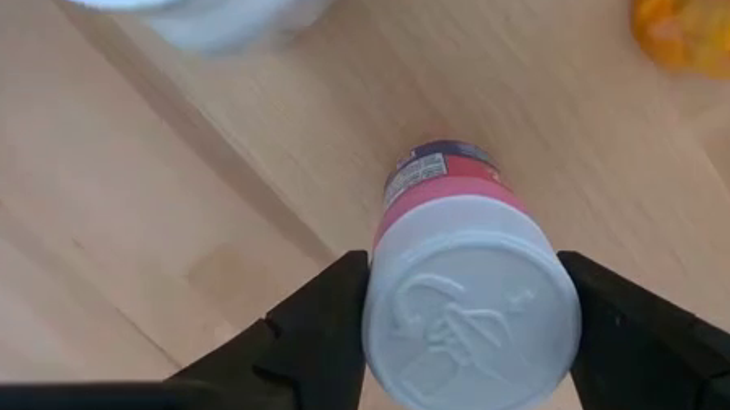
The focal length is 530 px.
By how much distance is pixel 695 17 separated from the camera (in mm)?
123

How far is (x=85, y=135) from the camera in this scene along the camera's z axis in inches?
12.93

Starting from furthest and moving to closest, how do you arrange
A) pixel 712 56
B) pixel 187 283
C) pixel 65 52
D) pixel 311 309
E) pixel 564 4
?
1. pixel 187 283
2. pixel 65 52
3. pixel 564 4
4. pixel 712 56
5. pixel 311 309

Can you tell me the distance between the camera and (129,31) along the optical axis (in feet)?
1.01

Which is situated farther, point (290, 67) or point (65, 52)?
point (65, 52)

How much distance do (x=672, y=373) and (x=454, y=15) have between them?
0.419 ft

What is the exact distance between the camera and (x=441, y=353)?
89mm

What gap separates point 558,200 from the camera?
177mm

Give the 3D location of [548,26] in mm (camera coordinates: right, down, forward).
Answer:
(59, -57, 161)

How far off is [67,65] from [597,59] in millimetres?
292

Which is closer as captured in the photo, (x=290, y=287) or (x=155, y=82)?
(x=155, y=82)

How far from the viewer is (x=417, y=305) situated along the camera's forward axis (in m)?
0.09

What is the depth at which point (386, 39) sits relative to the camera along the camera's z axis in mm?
165

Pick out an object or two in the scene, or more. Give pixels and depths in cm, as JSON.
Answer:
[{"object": "white cap", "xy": [469, 322], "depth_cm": 8.7}]

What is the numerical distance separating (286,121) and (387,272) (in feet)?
0.33

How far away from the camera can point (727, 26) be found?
0.351ft

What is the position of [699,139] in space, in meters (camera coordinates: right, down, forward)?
(0.115, -0.022, 0.168)

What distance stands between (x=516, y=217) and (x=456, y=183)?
0.02 m
